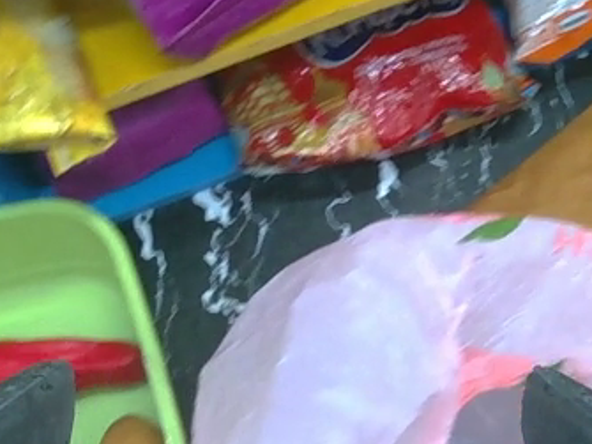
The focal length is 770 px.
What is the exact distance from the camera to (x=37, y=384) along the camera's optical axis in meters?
0.131

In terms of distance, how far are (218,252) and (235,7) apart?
19.7 centimetres

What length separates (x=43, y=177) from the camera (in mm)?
527

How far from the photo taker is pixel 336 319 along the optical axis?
1.027 ft

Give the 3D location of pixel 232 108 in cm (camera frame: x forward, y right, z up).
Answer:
(52.6, -4.3, 7.5)

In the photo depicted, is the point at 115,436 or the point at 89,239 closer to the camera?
the point at 115,436

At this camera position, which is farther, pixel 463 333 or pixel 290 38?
pixel 290 38

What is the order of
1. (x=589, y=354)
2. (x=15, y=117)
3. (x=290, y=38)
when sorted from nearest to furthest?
(x=589, y=354)
(x=15, y=117)
(x=290, y=38)

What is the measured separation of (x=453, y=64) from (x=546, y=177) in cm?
9.9

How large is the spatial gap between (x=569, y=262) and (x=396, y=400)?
124mm

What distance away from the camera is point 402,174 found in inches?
21.40

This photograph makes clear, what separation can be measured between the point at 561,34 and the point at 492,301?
250mm

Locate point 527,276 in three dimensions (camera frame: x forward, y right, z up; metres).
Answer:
(0.357, 0.109, -0.026)

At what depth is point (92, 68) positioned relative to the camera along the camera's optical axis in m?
0.438

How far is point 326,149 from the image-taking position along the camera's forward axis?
505mm

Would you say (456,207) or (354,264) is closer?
(354,264)

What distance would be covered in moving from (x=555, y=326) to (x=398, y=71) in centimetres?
22.6

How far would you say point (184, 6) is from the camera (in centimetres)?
38.0

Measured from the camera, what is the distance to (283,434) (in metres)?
0.267

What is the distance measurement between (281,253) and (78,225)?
13.8 centimetres

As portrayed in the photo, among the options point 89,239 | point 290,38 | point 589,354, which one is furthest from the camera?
point 89,239

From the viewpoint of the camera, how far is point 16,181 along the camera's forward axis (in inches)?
20.42

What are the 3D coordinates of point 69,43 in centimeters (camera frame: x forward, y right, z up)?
(41.4, -11.9, 9.3)
